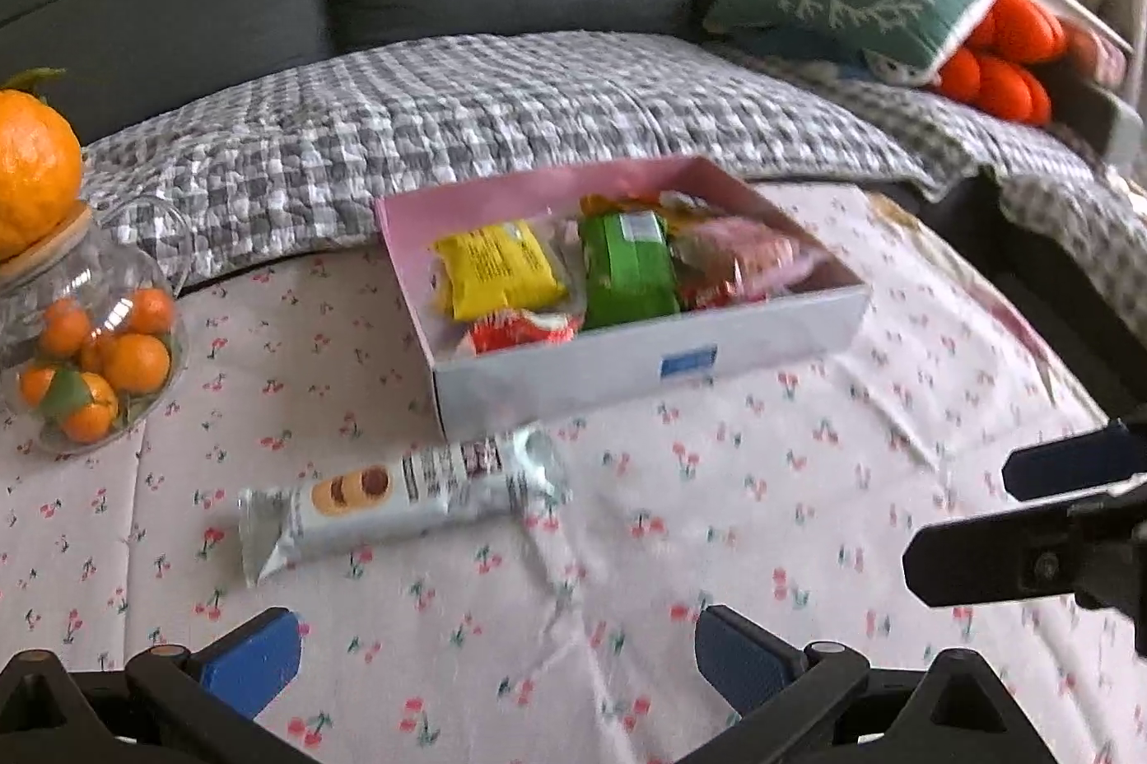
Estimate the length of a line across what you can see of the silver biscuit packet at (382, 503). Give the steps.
Actual span ≈ 14.3 cm
Opposite edges: (240, 540), (556, 460)
Span in pixels = sqrt((556 - 240)^2 + (540 - 460)^2) = 326 px
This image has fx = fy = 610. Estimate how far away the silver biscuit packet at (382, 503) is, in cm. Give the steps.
Distance from the camera = focal length * actual span / span in pixels = 610 * 14.3 / 326 = 26.8 cm
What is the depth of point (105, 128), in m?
0.65
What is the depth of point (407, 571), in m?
0.25
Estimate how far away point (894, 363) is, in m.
0.31
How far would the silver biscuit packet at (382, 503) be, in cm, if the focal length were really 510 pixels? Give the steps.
Distance from the camera = focal length * actual span / span in pixels = 510 * 14.3 / 326 = 22.4 cm
